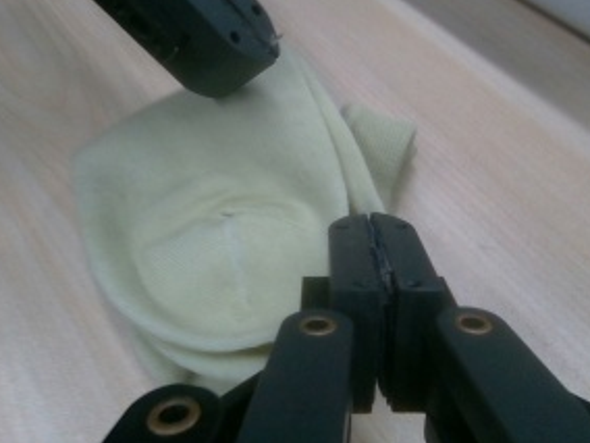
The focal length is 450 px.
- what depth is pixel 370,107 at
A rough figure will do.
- roughly 6 inches
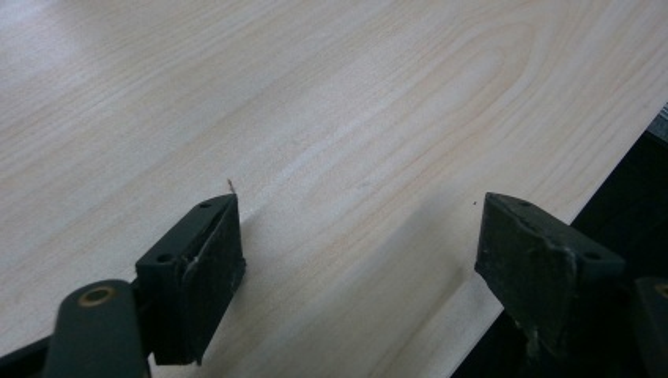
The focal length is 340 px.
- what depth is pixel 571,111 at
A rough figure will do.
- roughly 5 inches
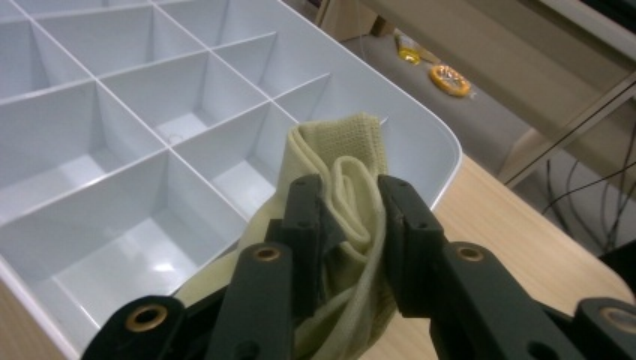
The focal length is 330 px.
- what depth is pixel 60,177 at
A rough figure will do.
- roughly 8 inches
